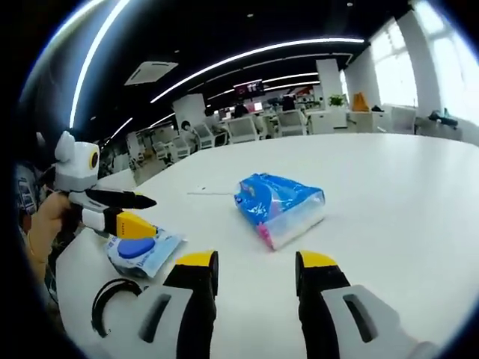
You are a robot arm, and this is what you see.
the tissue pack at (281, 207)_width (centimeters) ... 9.5
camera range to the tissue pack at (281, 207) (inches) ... 7.8
